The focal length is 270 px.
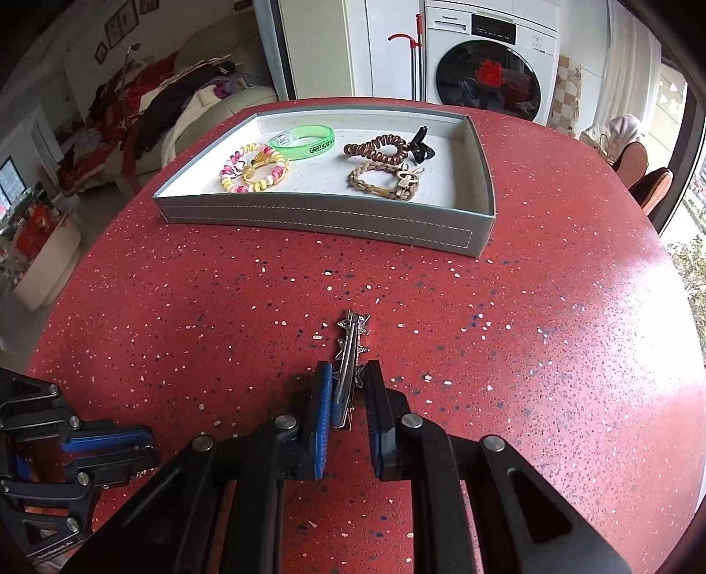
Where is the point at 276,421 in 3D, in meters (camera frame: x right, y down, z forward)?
(-0.022, 0.038, 0.079)

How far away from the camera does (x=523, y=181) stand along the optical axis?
0.719 ft

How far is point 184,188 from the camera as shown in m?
0.238

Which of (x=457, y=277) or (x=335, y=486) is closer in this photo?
(x=335, y=486)

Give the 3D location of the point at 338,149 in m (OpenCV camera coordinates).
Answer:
(-0.008, -0.164, 0.261)

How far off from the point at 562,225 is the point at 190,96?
4.438ft

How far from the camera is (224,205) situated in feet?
0.614

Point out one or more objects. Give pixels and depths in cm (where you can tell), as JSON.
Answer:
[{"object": "black clip", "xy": [419, 145], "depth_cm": 22.1}, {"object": "brown spiral hair tie", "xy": [378, 146]}, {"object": "green wristband", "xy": [305, 143]}, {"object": "red speckled desk", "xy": [550, 330], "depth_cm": 13.1}, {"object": "spiked silver hair clip", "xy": [350, 349], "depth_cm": 13.5}, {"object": "braided tan bracelet", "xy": [384, 180]}]

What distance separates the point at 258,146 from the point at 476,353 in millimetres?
264

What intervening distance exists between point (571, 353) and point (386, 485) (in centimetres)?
13.1

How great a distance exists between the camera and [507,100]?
160.1 centimetres

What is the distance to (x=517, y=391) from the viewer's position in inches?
4.56

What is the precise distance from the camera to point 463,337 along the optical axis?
13.7cm

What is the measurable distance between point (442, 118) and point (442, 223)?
0.679 ft

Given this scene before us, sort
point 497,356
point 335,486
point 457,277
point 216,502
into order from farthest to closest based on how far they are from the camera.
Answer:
point 457,277 > point 497,356 > point 335,486 > point 216,502

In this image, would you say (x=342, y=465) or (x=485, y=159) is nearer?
(x=342, y=465)

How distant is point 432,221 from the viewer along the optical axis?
0.151 meters

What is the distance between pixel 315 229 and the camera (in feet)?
0.618
